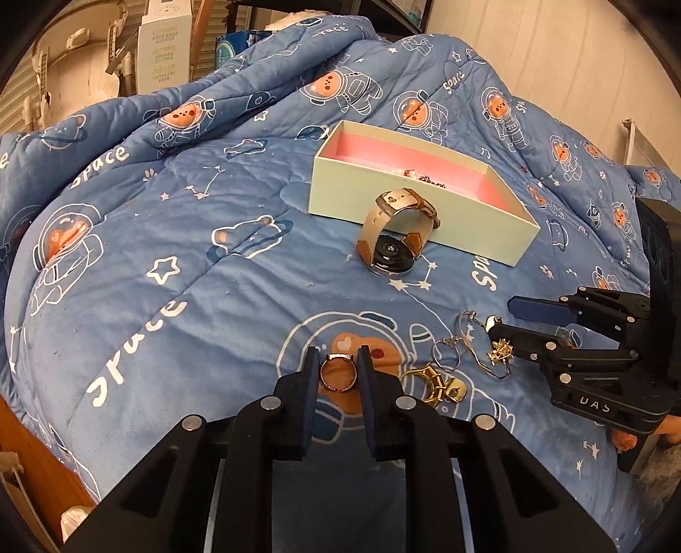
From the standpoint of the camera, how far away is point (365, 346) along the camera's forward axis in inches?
4.70

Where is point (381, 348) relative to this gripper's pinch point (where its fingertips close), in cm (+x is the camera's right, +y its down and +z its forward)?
(2.2, -0.3, 0.0)

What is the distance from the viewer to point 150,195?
0.18m

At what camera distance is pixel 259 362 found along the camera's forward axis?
0.11 m

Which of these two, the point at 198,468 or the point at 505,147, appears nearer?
the point at 198,468

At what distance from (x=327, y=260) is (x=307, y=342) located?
64mm

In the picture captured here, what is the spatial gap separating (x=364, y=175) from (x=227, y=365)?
0.490ft

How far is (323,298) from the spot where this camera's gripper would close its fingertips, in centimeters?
3.3

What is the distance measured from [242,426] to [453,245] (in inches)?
8.01

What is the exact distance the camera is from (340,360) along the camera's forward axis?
0.12 m

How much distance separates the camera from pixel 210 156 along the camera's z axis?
9.35 inches

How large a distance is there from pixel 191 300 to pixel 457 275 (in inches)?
7.15

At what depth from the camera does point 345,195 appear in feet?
0.62

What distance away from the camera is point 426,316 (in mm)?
152

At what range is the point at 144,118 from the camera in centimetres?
19.1

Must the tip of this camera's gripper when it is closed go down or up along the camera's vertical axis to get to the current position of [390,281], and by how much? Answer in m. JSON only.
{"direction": "up", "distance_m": 0.038}

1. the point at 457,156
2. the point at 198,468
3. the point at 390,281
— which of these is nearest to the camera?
the point at 198,468

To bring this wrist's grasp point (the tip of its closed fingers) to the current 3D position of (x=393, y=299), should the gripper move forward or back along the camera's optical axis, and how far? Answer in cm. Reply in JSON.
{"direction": "forward", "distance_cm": 2.7}

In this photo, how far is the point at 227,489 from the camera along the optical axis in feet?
0.14

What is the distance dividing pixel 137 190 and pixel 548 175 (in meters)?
0.68

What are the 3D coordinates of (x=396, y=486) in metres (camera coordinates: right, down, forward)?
(0.023, 0.082, 0.082)

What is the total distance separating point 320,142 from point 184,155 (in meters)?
0.18

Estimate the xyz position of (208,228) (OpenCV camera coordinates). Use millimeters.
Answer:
(-93, -41, 165)

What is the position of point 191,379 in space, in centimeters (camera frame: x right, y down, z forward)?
(-6.5, 4.1, 9.7)

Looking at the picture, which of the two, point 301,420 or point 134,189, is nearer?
point 301,420

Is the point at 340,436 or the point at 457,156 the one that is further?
the point at 457,156

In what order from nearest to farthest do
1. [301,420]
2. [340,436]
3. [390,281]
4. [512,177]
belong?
[301,420] < [340,436] < [390,281] < [512,177]
